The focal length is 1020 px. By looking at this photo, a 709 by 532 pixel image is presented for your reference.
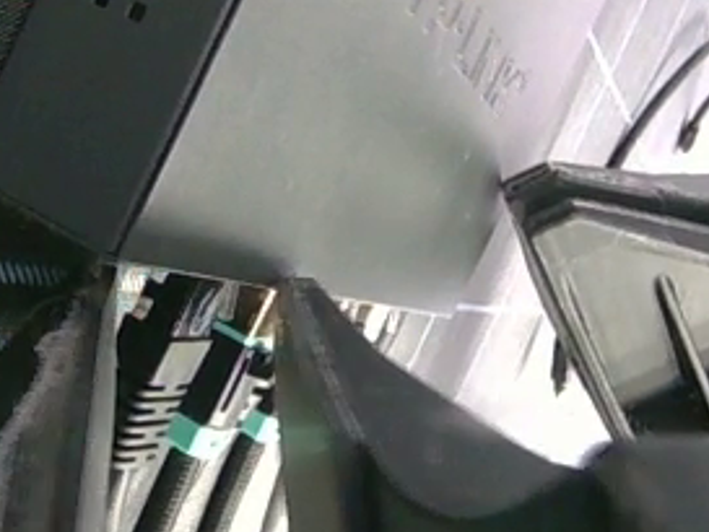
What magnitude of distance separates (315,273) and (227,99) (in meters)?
0.054

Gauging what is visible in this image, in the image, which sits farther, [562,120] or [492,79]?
[562,120]

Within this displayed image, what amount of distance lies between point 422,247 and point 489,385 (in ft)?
1.039

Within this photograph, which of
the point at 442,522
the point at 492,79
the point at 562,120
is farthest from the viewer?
the point at 562,120

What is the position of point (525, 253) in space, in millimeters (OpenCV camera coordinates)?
(38, -3, 239)

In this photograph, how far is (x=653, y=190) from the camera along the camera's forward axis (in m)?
0.255

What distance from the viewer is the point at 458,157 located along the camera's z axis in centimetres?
20.3

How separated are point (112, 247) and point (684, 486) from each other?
7.8cm

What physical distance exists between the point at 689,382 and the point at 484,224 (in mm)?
69

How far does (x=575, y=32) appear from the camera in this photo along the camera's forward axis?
23.9cm

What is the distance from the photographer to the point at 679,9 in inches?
20.51

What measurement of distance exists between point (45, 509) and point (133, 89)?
1.82 inches

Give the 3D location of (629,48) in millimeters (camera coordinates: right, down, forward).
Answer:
(117, -95, 451)

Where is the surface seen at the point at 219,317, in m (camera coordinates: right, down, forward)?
(-0.021, 0.008, 0.155)

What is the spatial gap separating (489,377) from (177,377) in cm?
36.8

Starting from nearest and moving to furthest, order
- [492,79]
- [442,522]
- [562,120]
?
[442,522] → [492,79] → [562,120]

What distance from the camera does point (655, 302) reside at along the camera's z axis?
0.837 feet

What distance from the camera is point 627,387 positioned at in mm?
268

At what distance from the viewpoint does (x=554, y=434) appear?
2.778 ft

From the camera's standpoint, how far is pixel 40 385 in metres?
0.095

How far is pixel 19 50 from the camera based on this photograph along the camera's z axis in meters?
0.110

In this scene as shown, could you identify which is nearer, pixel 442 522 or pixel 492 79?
pixel 442 522
